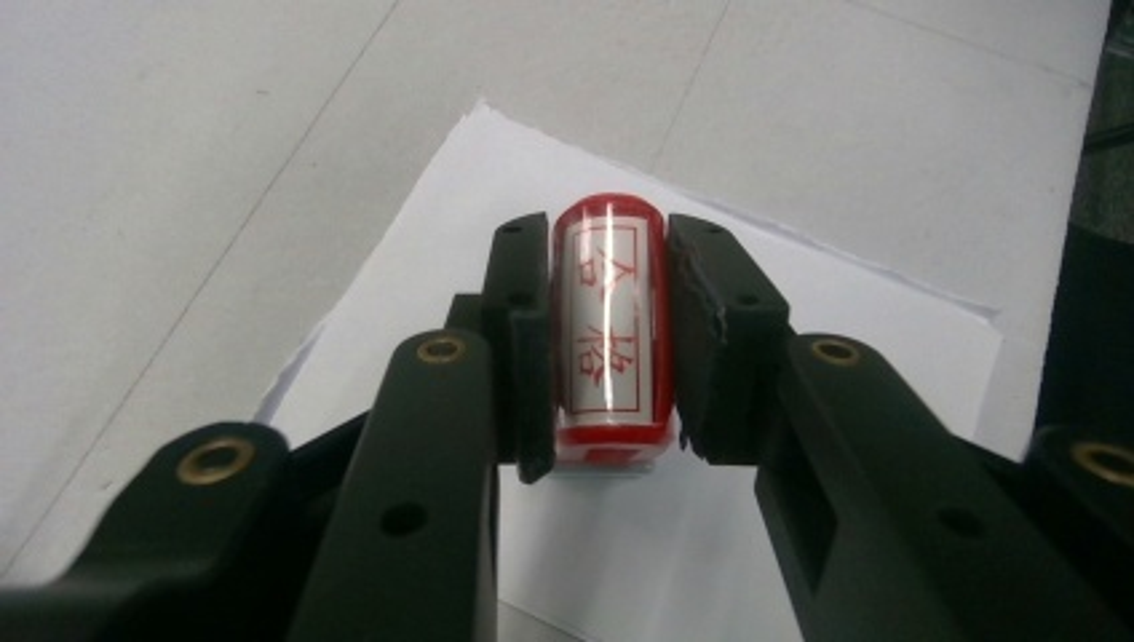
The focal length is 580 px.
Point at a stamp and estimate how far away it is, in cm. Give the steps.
Pixel: (611, 327)
Edges: (608, 193), (616, 466)
Apparent size = sqrt((616 - 608)^2 + (466 - 193)^2) = 273 px
Physical size ≈ 5.1 cm
Distance = focal length * physical size / apparent size = 580 * 5.1 / 273 = 10.8 cm
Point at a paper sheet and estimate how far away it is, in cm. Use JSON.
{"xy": [859, 322], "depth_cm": 14.3}
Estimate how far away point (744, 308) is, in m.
0.083
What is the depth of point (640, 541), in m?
0.127
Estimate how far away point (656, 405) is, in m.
0.102
